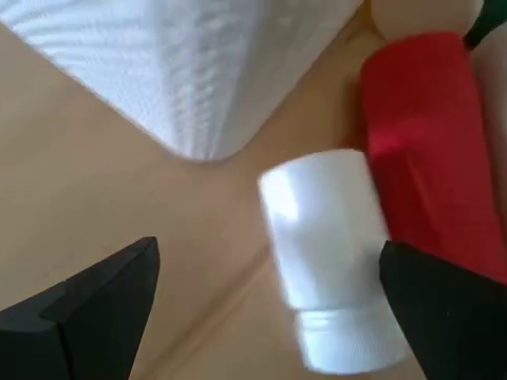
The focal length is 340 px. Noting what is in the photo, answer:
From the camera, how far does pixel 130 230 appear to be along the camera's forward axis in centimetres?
13.5

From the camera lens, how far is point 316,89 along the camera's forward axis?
0.16 meters

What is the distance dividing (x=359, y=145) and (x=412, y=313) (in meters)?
0.09

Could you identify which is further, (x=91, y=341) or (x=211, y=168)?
(x=211, y=168)

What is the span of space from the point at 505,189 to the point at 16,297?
193 millimetres

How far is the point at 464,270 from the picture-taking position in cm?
8.3

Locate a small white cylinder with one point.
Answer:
(331, 253)

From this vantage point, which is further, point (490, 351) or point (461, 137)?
point (461, 137)

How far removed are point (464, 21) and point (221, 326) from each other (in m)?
0.17

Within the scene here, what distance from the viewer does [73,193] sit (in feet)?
0.44

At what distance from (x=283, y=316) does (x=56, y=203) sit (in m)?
0.10

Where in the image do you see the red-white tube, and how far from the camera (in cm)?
(426, 148), 12.9 cm

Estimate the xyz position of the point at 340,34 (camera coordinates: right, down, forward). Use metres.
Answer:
(0.042, -0.076, 0.168)

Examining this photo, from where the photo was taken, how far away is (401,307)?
9.5 centimetres

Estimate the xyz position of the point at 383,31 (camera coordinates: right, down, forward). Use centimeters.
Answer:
(6.3, -7.7, 16.9)

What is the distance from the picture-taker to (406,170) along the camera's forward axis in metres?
0.13

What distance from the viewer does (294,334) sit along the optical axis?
13.8 centimetres

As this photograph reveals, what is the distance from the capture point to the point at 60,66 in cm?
14.0

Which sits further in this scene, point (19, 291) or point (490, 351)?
point (19, 291)
